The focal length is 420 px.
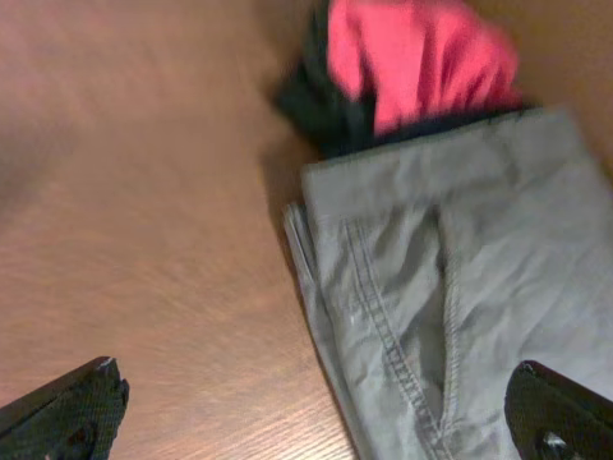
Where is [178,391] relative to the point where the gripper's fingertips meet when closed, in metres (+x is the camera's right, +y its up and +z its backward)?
(-0.072, -0.055, -0.135)

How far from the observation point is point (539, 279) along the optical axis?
0.895 ft

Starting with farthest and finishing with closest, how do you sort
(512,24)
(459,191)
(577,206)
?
(512,24)
(577,206)
(459,191)

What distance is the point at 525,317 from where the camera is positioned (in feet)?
0.870

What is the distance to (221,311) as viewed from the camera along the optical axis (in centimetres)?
25.4

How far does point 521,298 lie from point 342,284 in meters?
0.117

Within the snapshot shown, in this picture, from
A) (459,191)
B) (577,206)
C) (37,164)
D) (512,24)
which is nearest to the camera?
(37,164)

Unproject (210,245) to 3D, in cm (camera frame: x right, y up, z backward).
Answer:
(-6.1, -1.0, -26.3)

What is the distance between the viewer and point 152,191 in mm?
258

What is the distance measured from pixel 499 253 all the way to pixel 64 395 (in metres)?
0.253

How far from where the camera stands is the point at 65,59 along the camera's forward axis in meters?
0.259

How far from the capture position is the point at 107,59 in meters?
0.271

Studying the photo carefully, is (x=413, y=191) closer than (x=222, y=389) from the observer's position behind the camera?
No

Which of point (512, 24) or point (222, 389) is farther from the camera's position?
point (512, 24)

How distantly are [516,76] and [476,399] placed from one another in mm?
331

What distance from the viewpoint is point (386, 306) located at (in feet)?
0.845

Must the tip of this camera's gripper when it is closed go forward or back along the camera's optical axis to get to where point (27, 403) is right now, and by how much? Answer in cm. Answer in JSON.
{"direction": "back", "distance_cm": 2.5}

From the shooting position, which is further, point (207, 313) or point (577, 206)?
point (577, 206)

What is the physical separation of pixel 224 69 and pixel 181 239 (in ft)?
0.451

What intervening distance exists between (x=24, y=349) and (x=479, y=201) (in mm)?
272

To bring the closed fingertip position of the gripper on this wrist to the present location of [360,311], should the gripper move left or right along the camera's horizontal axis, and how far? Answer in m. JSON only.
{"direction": "right", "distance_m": 0.032}

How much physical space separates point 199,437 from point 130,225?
12.6 cm

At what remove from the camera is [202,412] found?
23.2 cm

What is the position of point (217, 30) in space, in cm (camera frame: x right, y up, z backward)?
(-6.8, 15.4, -31.8)

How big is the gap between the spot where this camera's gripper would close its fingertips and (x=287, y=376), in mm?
175

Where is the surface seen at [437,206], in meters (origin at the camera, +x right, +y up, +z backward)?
(0.084, 0.015, -0.263)

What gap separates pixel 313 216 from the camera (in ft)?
0.875
